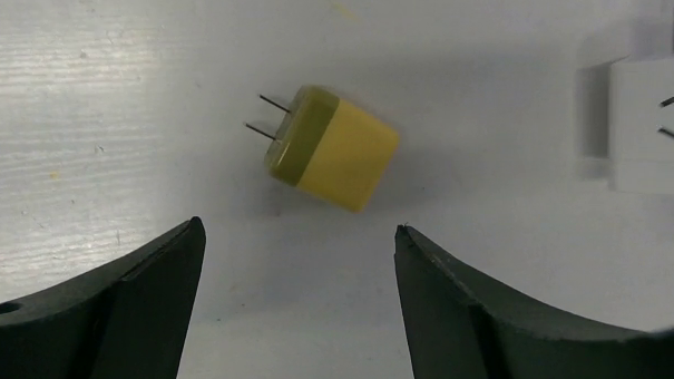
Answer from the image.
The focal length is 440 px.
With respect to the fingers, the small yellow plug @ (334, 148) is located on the right.
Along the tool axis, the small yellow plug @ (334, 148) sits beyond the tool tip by 44 mm.
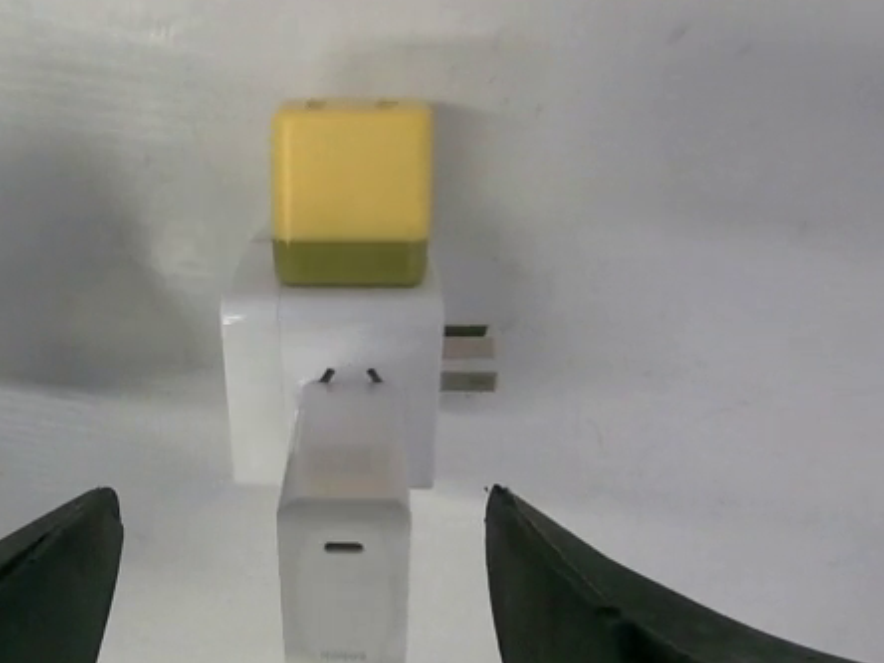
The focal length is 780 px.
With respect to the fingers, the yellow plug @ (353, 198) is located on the right.
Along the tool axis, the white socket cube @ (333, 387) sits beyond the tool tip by 57 mm.
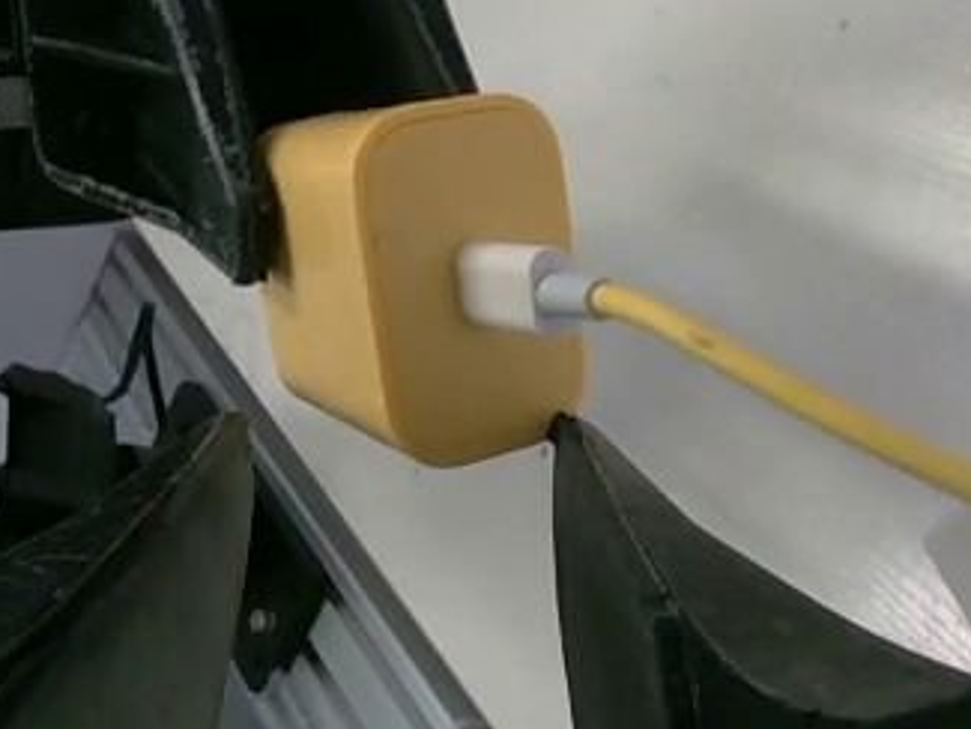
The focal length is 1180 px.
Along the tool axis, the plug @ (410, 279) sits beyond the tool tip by 5 mm.
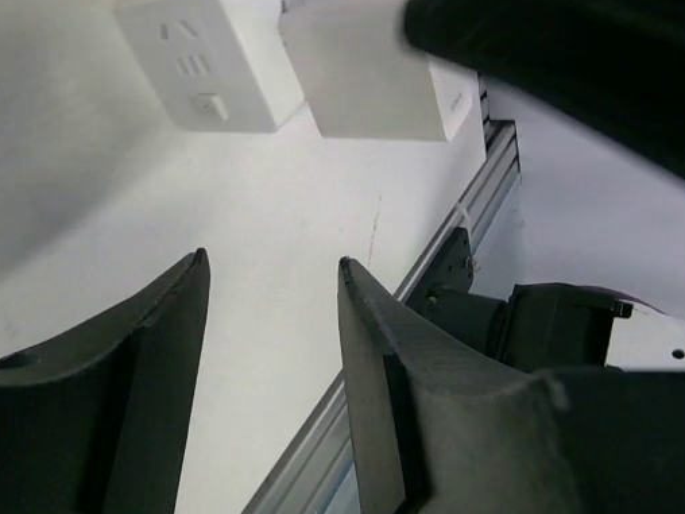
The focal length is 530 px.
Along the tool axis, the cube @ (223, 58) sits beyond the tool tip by 80 mm.
